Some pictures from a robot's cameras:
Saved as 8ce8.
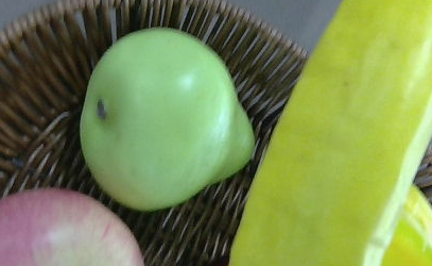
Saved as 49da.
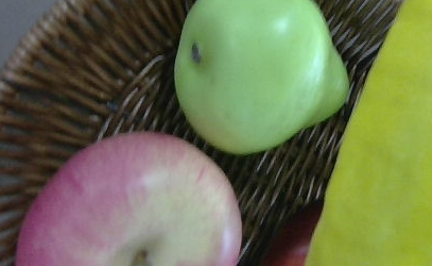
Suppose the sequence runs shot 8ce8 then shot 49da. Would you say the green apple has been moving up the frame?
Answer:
yes
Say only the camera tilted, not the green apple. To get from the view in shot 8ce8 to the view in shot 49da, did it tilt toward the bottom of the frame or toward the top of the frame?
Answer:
toward the bottom of the frame
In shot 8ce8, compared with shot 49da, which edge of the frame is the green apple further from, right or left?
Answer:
right
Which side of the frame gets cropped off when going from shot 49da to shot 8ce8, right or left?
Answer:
left
